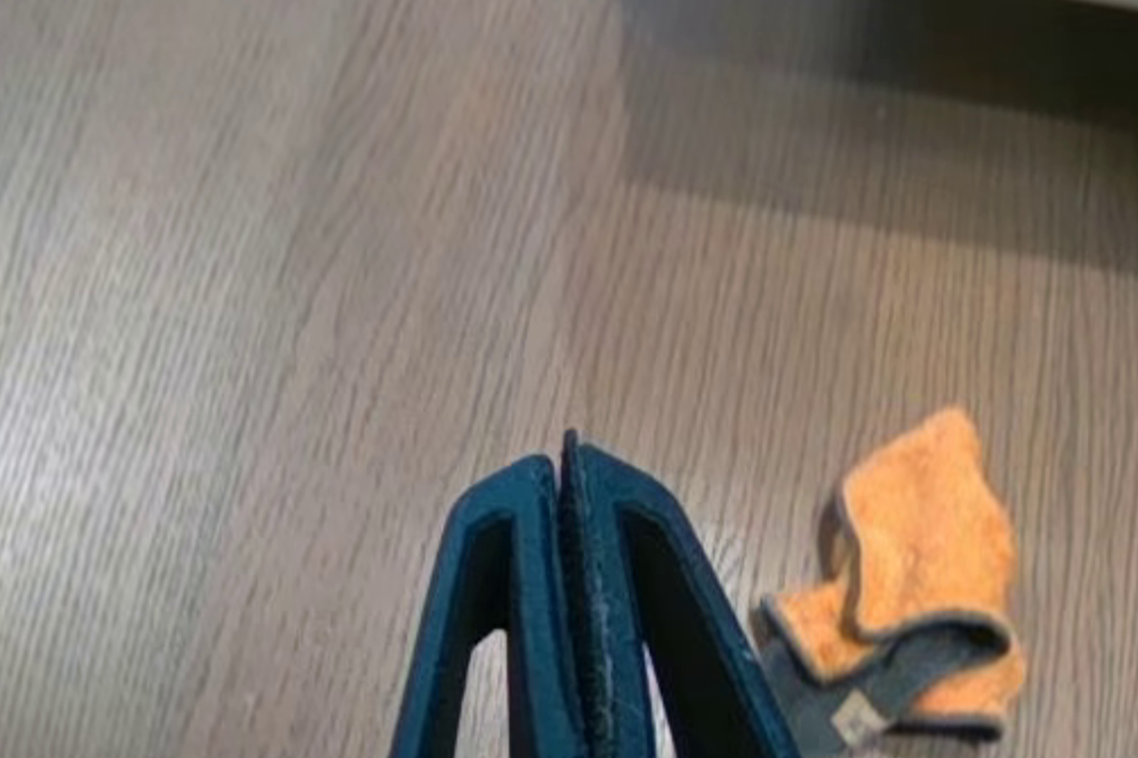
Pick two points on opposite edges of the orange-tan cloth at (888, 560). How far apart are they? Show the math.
True size ~ 13.4 cm
Edge pixels: (878, 451), (903, 725)
Apparent size = sqrt((903 - 878)**2 + (725 - 451)**2) = 275 px
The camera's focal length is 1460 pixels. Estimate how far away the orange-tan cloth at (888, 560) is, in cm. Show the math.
Distance = focal length * true size / apparent size = 1460 * 13.4 / 275 = 71.1 cm
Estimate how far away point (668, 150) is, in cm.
79.7
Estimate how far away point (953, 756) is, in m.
0.681
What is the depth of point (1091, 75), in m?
0.818
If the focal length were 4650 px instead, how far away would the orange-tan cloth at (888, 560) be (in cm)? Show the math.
Distance = focal length * true size / apparent size = 4650 * 13.4 / 275 = 226.6 cm
